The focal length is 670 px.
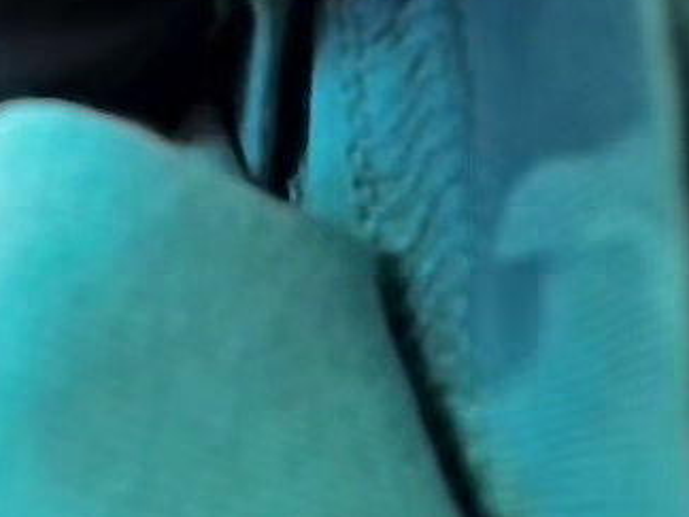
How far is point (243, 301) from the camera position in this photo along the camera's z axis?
0.178 feet

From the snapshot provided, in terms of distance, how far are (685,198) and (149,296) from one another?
1.65 inches

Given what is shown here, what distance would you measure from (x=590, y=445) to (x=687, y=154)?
0.025 meters

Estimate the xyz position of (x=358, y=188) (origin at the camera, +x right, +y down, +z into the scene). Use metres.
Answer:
(0.001, -0.007, 0.063)

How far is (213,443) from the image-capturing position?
48mm

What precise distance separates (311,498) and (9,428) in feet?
0.071

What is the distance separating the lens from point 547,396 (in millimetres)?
53

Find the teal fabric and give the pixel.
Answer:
(398,371)

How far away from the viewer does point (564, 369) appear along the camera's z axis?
0.052 meters

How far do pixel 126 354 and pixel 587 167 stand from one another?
38 millimetres

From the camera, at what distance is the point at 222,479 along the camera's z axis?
0.047 m

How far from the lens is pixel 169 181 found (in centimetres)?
5.3

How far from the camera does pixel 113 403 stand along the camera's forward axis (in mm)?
46

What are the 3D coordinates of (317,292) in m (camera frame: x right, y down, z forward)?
(-0.002, 0.003, 0.058)

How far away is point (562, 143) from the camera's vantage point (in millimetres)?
54
